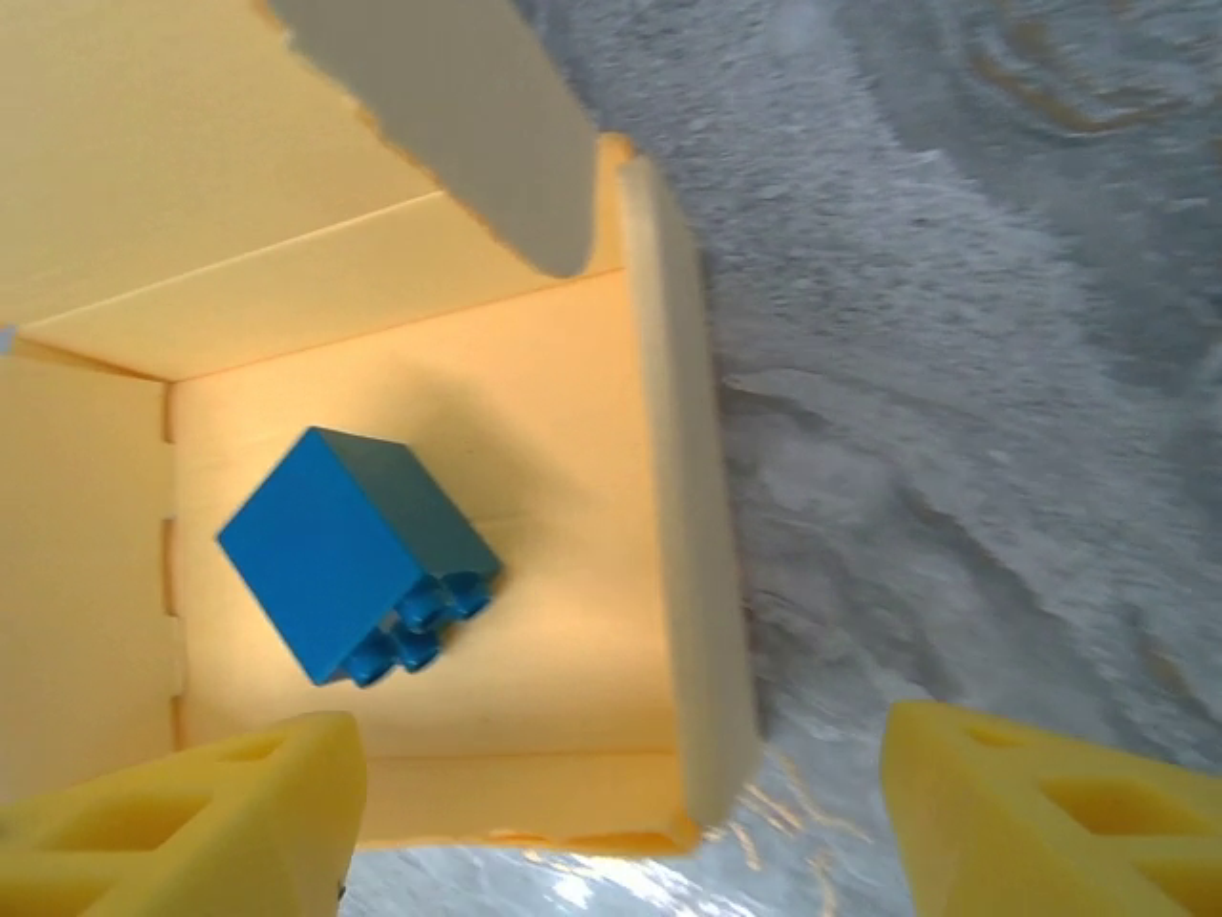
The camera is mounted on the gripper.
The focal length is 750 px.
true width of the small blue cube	4.2 cm
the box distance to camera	13.4 cm
